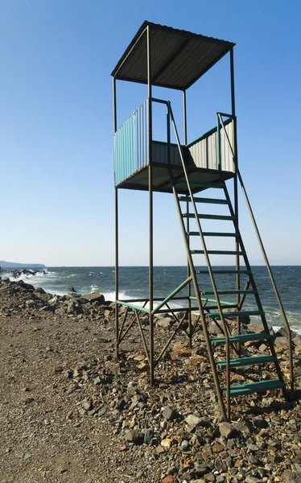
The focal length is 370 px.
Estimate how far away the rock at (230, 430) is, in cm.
442.4
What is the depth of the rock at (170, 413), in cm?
503.1
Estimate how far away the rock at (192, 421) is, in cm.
477.3
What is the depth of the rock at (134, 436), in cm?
461.7
